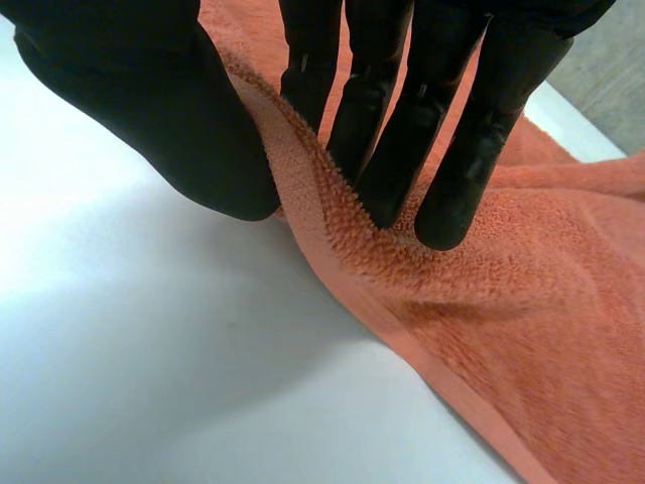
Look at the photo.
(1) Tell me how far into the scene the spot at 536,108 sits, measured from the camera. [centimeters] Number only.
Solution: 49.4
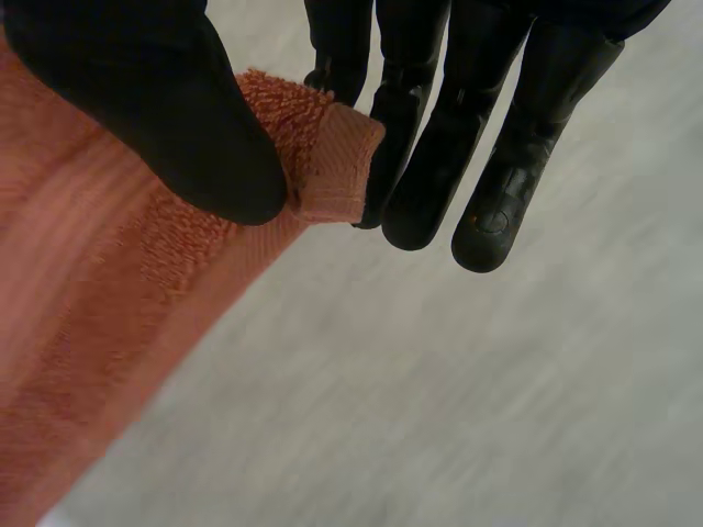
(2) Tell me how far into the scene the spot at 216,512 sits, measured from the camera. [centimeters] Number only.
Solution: 50.7
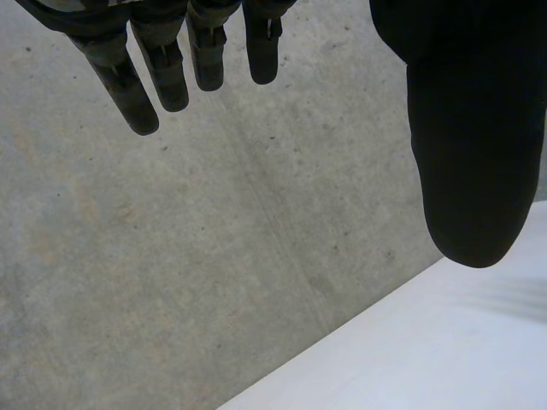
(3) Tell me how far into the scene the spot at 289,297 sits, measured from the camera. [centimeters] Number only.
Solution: 69.3
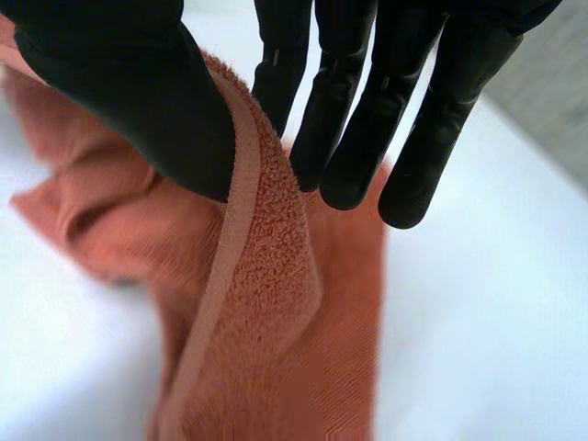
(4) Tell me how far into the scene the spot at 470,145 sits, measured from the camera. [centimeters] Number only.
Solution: 51.6
